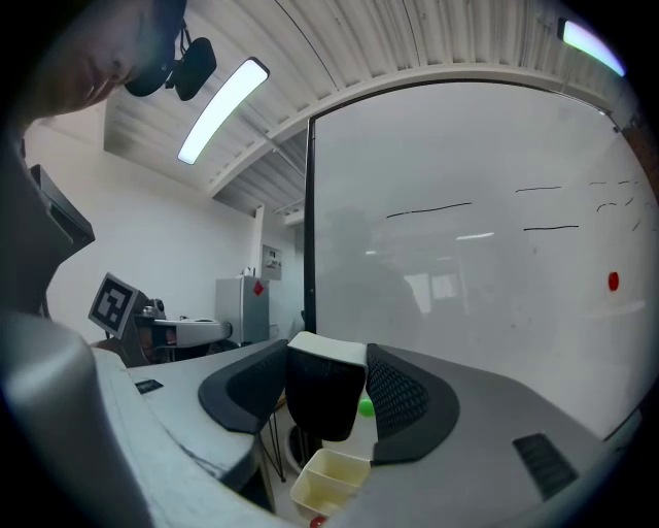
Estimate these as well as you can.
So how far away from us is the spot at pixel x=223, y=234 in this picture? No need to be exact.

2.6 m.

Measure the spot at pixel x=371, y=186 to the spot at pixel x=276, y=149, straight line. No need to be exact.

1.9 m.

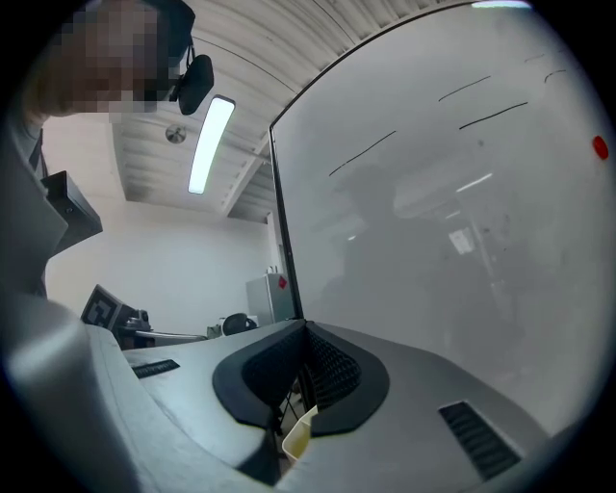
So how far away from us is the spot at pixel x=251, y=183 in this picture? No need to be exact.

2.6 m.

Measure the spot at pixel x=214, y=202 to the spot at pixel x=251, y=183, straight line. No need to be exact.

0.9 m.

